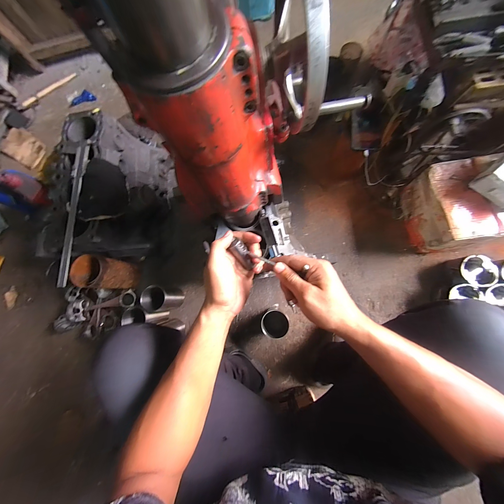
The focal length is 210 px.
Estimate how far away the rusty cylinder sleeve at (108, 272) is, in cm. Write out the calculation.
Endpoints: (69, 269), (139, 275)
Actual size: about 22.7 cm
Apparent size = sqrt((139 - 69)^2 + (275 - 269)^2) = 70 px
Distance = focal length * actual size / apparent size = 210 * 22.7 / 70 = 68.1 cm
